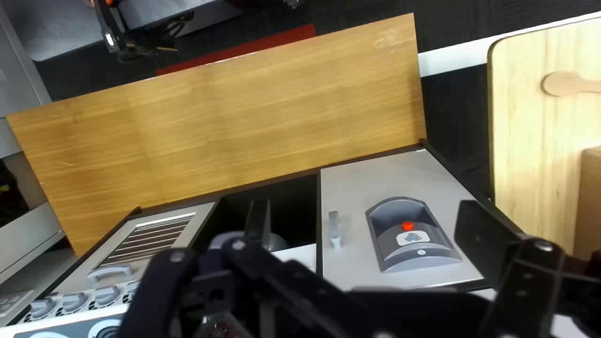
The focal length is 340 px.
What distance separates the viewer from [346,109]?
0.953 metres

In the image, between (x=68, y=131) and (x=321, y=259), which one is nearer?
(x=321, y=259)

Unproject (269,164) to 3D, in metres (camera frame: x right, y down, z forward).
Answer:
(-0.089, -0.018, 1.015)

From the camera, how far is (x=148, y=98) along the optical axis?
37.79 inches

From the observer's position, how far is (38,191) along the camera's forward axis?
3.931ft

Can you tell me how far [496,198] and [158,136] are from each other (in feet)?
2.837

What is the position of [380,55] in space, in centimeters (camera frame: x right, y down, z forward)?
(21.1, -30.2, 90.4)

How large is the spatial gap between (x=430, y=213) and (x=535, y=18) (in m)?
0.964

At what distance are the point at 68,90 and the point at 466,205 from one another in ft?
4.937

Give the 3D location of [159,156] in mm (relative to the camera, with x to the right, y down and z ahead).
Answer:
(-414, -42, 1017)

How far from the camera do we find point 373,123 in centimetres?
96.3

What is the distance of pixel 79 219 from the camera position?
1095mm

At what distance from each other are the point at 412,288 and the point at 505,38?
1.358 ft

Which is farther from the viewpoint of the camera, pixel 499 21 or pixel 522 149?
pixel 499 21

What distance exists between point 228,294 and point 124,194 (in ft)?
3.537

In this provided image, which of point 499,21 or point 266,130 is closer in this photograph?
point 266,130

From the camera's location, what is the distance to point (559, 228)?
662 mm

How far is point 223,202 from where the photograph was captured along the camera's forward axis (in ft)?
3.215

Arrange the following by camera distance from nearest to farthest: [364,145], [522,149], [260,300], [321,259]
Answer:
[260,300] → [321,259] → [522,149] → [364,145]

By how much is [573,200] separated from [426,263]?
0.385 meters

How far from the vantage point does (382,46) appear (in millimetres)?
896

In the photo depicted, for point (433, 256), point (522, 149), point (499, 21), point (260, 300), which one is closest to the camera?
point (260, 300)

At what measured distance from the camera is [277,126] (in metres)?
0.976
